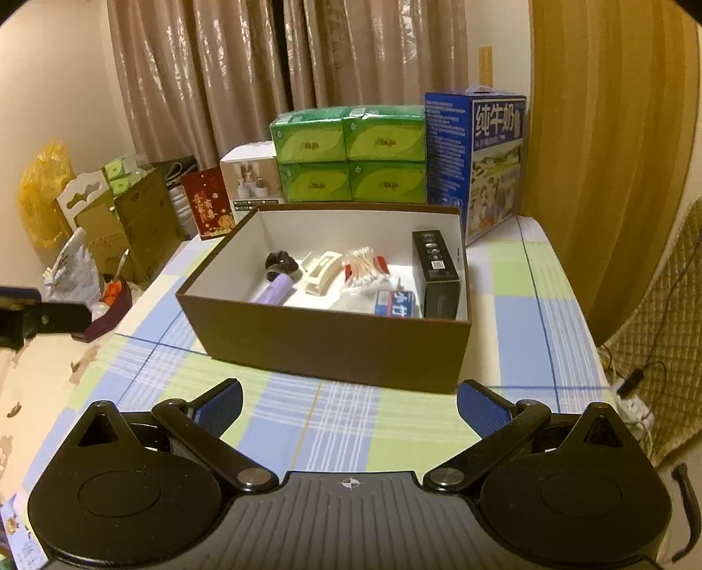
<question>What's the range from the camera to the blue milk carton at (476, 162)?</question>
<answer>Somewhere near 0.461 m.</answer>
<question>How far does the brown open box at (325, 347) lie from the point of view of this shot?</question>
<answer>I'd say 0.341 m.</answer>
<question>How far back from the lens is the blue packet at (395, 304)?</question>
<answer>About 0.422 m.</answer>
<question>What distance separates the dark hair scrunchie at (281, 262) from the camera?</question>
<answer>That's 0.530 m.</answer>
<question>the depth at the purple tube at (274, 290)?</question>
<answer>It's 0.484 m away.</answer>
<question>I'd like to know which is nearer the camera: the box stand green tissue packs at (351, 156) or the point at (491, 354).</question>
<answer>I'd say the point at (491, 354).</answer>
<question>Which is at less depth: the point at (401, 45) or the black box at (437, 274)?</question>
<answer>Should be the black box at (437, 274).</answer>
